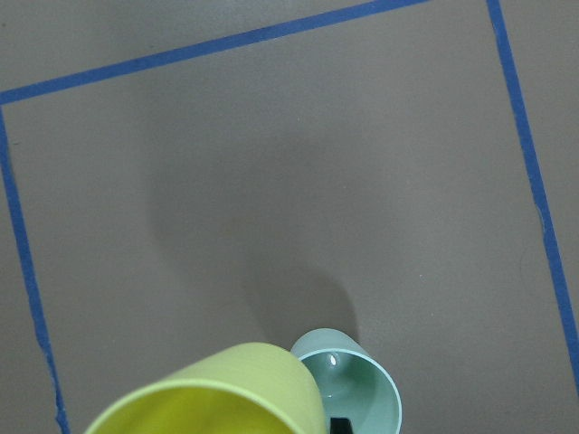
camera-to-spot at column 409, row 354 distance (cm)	33
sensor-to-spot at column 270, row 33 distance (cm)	33
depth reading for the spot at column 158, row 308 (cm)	33
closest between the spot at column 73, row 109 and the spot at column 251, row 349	spot at column 251, row 349
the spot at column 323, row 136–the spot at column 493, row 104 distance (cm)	13
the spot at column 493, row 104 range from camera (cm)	33
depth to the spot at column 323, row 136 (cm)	33
